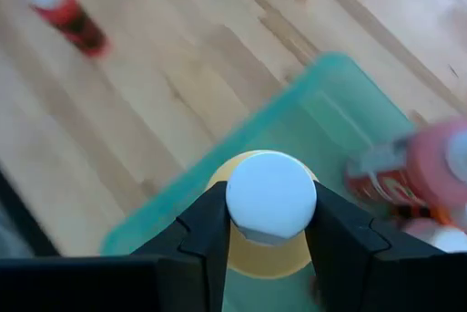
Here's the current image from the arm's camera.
[request] Of the red bottle at (x=56, y=5) and the green tray at (x=331, y=116), which has the smaller depth?
A) the red bottle
B) the green tray
[reply] A)
[request] Which sits further from the lens, the white cap at (x=270, y=192) or the pink bottle at (x=447, y=166)?
A) the pink bottle
B) the white cap
[reply] A)
[request] How wide is the white cap at (x=270, y=192) from the gripper's point of view?
A) 1.4 centimeters
B) 2.7 centimeters
C) 0.4 centimeters
D) 0.8 centimeters
[reply] B)
